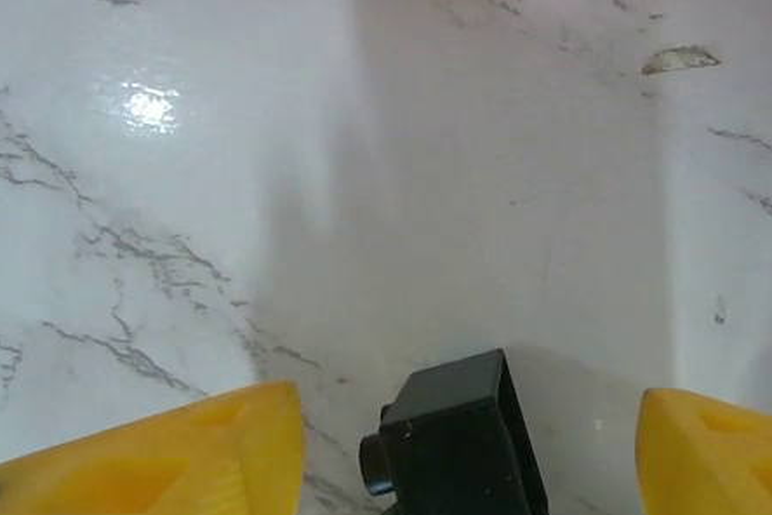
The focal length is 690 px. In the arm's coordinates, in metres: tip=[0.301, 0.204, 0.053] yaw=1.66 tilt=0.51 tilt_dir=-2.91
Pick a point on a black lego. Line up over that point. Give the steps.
Black lego: at (459, 448)
Where the gripper would land: (478, 399)
Offset right in the image ~ -0.003 m
Offset up in the image ~ -0.008 m
Image right, in the arm's axes = (cos(yaw), sin(yaw)) = (cos(1.66), sin(1.66)) = (-0.089, 0.996)
Image up, in the arm's axes = (-sin(yaw), cos(yaw)) = (-0.996, -0.089)
Move = offset right * image right + offset up * image up = -0.003 * (-0.089, 0.996) + (-0.008) * (-0.996, -0.089) = (0.008, -0.002) m
Goal = tip + move = (0.301, 0.204) + (0.008, -0.002) = (0.309, 0.202) m
Length of the move = sqrt(0.008**2 + (-0.002)**2) = 0.008 m
Already lined up (within 0.02 m)? 0.008 < 0.02, so yes
